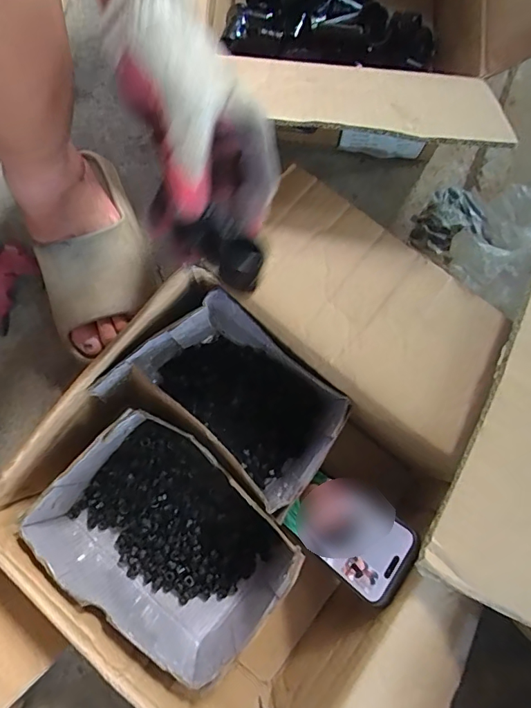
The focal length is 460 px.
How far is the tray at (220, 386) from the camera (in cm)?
45.6
